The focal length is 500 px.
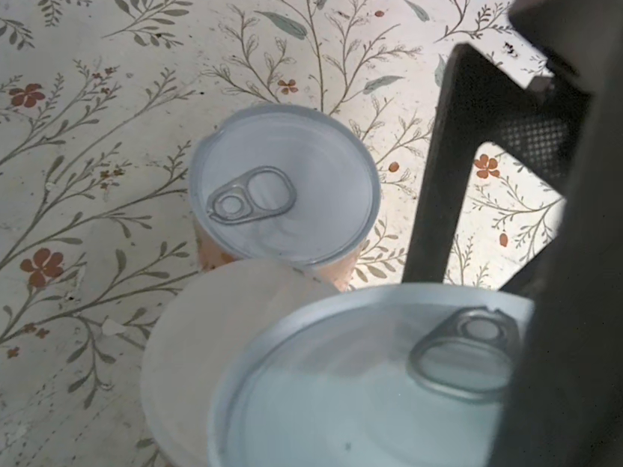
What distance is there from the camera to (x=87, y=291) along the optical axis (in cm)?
24.8

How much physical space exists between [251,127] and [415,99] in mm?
149

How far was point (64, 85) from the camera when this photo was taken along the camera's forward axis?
29.6 centimetres

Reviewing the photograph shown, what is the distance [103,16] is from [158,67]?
0.04m

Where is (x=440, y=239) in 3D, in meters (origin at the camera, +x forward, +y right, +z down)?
(0.120, 0.032, 0.002)

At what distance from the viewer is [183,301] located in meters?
0.17

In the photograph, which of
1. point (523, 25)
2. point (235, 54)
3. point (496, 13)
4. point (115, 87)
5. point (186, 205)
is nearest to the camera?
point (523, 25)

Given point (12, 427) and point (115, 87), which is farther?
point (115, 87)

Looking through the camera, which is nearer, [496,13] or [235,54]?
[235,54]

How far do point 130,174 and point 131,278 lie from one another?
53 mm

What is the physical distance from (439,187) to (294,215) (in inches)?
3.84

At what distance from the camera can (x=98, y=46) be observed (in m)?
0.31

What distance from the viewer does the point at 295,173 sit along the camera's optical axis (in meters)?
0.22

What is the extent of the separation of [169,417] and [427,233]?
0.09 m

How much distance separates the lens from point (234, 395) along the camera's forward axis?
0.09 m

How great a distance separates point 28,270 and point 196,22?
165 mm

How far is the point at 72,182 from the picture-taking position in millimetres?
271

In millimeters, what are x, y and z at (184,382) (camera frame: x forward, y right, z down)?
(160, -34, 40)

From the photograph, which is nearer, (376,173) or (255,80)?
(376,173)

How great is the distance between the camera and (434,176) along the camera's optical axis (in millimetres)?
117

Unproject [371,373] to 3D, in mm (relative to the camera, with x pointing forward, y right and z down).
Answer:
(93, 12, 24)

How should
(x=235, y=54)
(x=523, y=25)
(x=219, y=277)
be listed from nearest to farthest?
(x=523, y=25), (x=219, y=277), (x=235, y=54)

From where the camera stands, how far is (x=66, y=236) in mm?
258
